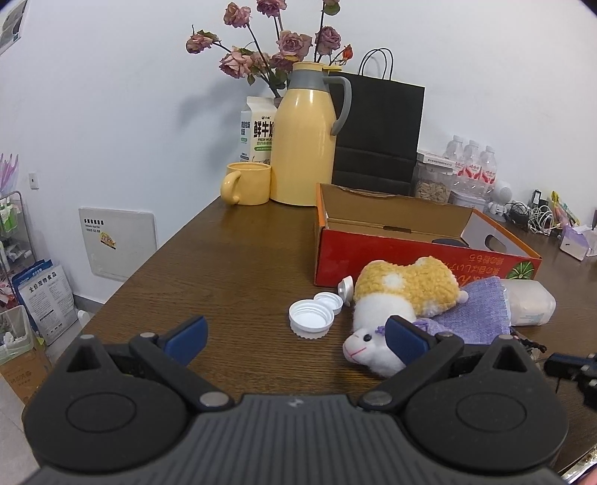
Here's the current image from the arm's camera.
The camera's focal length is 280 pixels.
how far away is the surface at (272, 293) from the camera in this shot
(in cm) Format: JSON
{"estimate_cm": 30.1}

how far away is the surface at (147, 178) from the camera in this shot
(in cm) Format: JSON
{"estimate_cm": 85.3}

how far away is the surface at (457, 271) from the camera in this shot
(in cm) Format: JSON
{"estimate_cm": 29.3}

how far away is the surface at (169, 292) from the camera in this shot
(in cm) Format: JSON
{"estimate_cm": 28.0}

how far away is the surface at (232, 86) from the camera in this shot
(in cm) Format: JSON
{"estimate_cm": 71.3}

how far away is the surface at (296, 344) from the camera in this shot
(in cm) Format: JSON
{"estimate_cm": 23.4}

